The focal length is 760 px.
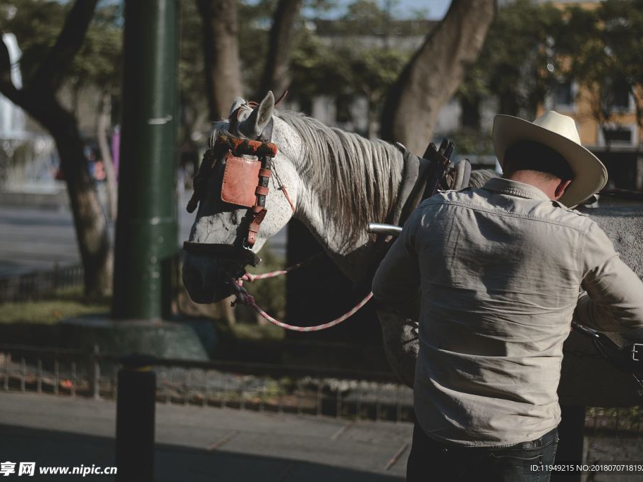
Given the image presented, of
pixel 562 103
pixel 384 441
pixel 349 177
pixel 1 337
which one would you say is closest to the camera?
pixel 349 177

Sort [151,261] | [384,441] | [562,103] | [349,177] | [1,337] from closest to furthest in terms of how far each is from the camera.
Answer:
1. [349,177]
2. [384,441]
3. [151,261]
4. [1,337]
5. [562,103]

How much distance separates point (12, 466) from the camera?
4.79 meters

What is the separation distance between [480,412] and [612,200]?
174 centimetres

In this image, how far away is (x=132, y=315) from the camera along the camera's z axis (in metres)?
6.70

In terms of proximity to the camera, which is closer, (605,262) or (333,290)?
(605,262)

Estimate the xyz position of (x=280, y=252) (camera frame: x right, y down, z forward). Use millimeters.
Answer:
(-884, 254, 16494)

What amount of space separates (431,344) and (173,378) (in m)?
4.65

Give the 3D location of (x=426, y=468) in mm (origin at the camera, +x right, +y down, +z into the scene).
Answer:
(335, 726, 2401)

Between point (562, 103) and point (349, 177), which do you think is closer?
point (349, 177)

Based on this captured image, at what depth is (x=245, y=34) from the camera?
87.6ft

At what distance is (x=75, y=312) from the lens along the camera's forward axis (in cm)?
885

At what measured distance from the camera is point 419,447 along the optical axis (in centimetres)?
244

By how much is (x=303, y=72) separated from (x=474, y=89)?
882cm

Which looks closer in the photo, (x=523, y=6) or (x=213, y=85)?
(x=213, y=85)

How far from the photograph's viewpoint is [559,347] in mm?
2317

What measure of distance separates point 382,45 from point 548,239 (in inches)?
1238

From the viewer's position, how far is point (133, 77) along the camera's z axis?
6.57 m

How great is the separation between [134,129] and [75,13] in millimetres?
3282

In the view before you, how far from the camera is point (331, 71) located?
27.3 metres

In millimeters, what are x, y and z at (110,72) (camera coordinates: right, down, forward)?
(-6471, -5154, 23224)

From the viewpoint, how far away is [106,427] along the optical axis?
18.9 feet

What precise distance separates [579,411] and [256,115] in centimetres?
191
